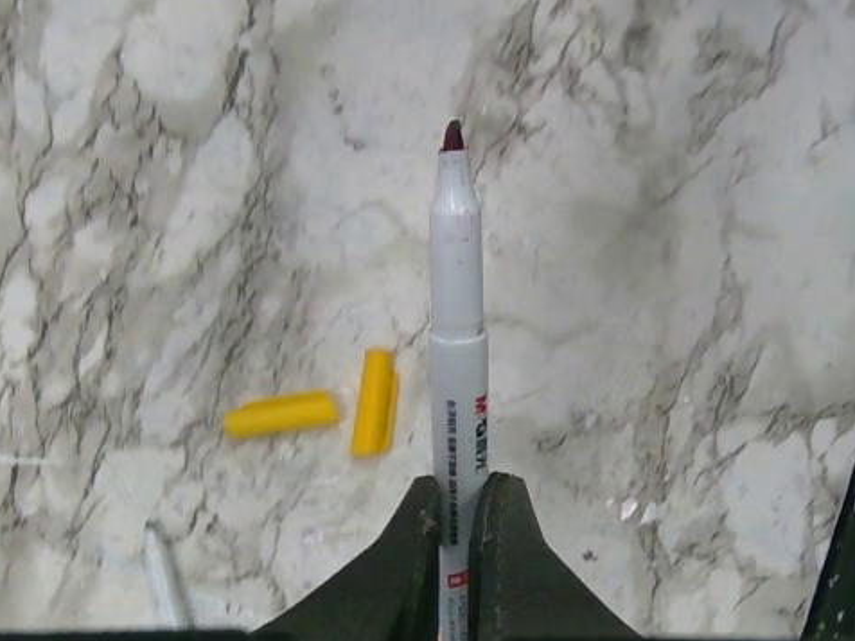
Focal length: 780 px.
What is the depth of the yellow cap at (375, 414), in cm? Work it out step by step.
Real size ≈ 4.2 cm
Opposite edges: (369, 455), (385, 349)
Size in pixels = √((385 − 369)² + (455 − 349)²) = 107 px
Distance from the camera = focal length × real size ÷ size in pixels = 780 × 4.2 ÷ 107 = 30.6 cm
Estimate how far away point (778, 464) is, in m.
0.322
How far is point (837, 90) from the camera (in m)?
0.365
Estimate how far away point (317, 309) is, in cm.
31.1
